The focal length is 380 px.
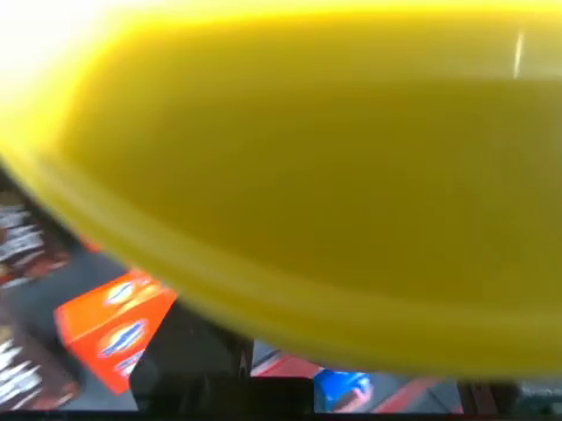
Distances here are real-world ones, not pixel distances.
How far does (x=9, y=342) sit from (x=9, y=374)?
38mm

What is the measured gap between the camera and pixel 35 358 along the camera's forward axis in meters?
0.322

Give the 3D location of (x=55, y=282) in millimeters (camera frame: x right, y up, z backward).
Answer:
(-267, -86, -480)

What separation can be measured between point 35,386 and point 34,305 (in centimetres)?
14.4

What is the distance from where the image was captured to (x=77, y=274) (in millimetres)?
485

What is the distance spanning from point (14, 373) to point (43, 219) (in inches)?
7.18

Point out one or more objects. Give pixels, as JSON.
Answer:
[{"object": "yellow lid", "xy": [348, 176]}]

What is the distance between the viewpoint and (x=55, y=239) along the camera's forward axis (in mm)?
471

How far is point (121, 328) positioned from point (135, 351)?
0.124ft

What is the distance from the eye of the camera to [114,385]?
35.8 centimetres

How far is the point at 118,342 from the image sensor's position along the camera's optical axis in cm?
32.9

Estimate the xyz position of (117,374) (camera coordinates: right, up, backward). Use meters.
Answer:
(-0.144, -0.146, -0.352)

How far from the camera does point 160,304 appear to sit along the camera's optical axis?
1.087ft

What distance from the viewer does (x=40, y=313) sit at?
1.461 feet

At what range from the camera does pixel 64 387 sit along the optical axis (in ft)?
1.177
